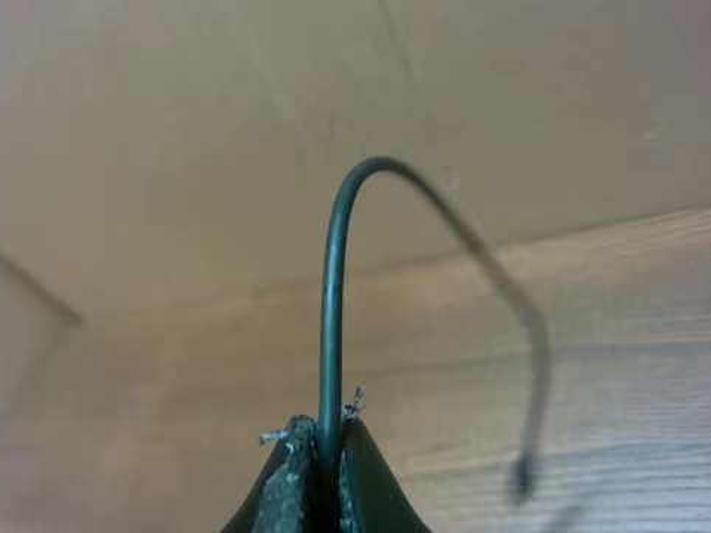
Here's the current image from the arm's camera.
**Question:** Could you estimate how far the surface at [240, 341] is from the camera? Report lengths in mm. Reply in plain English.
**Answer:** Looking through the camera, the surface at [240, 341] is about 727 mm away.

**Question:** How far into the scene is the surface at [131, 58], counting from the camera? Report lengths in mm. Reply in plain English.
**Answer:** Along the camera's viewing axis, the surface at [131, 58] is 515 mm out.

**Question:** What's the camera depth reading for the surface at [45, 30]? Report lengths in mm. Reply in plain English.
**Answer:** The distance from the camera to the surface at [45, 30] is 511 mm.

